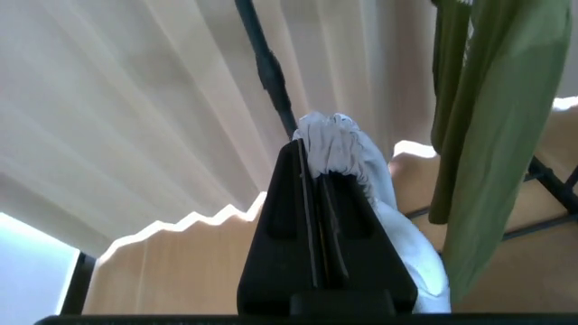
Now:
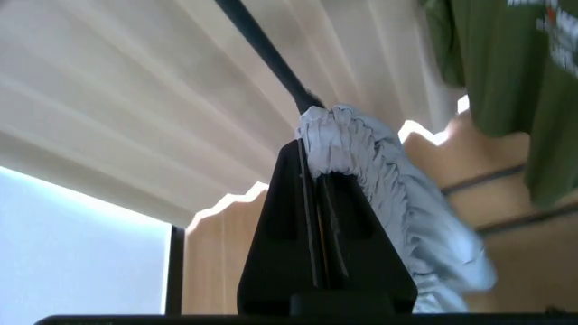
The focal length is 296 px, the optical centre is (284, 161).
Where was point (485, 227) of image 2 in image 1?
hidden
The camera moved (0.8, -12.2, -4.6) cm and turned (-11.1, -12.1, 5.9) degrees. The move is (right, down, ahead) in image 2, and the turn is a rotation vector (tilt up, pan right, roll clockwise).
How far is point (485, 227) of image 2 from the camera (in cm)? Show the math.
In image 1: hidden, so can't triangulate
Estimated depth ~ 97.1 cm
